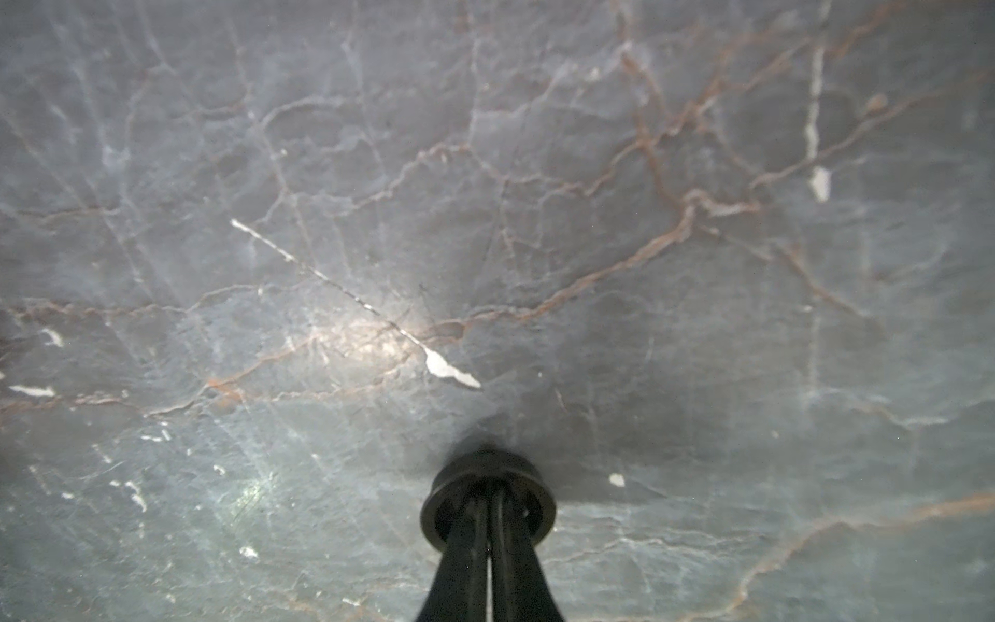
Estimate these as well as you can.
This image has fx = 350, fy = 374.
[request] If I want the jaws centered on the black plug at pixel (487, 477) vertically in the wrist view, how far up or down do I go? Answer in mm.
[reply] 11 mm up
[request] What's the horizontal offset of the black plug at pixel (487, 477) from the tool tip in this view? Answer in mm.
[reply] 5 mm left
